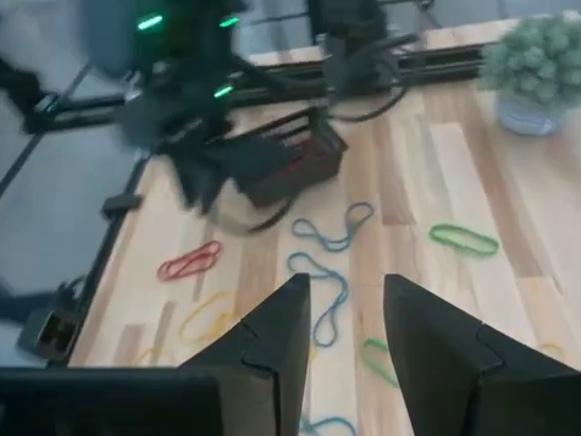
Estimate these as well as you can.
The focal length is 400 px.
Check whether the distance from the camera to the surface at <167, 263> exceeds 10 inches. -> yes
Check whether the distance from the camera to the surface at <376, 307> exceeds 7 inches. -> yes
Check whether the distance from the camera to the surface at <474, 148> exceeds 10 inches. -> yes
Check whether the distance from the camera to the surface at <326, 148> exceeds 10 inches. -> yes
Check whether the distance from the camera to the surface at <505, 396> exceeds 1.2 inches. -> yes
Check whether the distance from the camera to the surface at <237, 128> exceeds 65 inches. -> no
